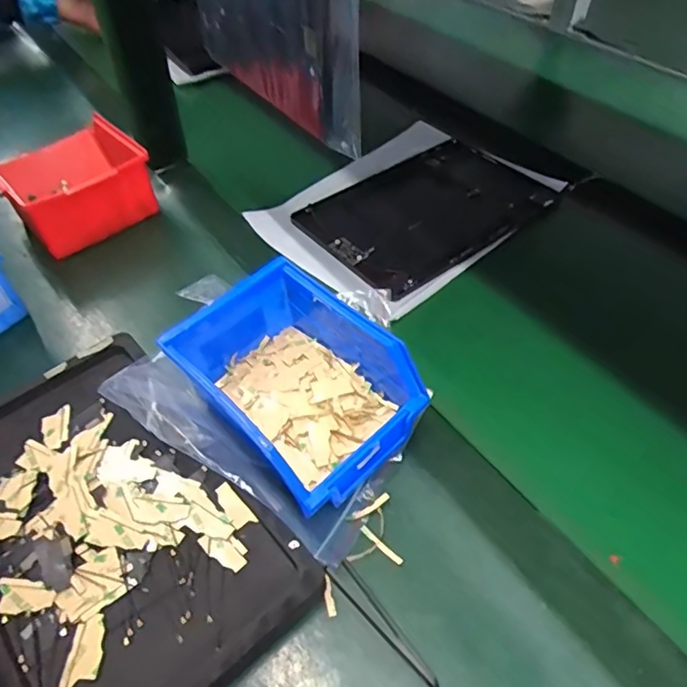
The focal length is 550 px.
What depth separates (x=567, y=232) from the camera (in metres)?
0.59

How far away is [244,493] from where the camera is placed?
0.33 metres

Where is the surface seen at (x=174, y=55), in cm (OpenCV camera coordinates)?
(-23.9, -40.9, 78.6)

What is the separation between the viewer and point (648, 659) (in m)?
0.28

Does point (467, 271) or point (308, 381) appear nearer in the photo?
point (308, 381)

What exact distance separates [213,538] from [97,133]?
0.50 m

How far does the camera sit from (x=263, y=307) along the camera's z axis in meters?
0.40

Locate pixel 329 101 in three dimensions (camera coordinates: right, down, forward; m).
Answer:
(-0.008, -0.139, 0.317)

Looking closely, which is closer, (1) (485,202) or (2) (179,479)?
(2) (179,479)

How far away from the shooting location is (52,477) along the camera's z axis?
1.178 feet

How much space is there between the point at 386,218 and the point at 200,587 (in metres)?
0.38

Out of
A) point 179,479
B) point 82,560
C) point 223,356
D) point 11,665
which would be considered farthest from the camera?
point 223,356

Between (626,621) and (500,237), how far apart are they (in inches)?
13.76

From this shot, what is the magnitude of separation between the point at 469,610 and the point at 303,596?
91 millimetres

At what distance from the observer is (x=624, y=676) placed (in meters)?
0.28

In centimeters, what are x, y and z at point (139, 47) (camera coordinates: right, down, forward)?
(-18.9, -27.4, 51.2)

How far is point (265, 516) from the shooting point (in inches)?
12.64

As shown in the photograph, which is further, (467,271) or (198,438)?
(467,271)

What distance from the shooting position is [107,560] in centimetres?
32.0

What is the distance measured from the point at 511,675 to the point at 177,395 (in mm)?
263

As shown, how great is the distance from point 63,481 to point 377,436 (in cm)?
20.4

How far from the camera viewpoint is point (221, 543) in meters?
0.32

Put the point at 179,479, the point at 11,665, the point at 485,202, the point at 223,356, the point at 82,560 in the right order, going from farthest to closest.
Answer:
the point at 485,202, the point at 223,356, the point at 179,479, the point at 82,560, the point at 11,665
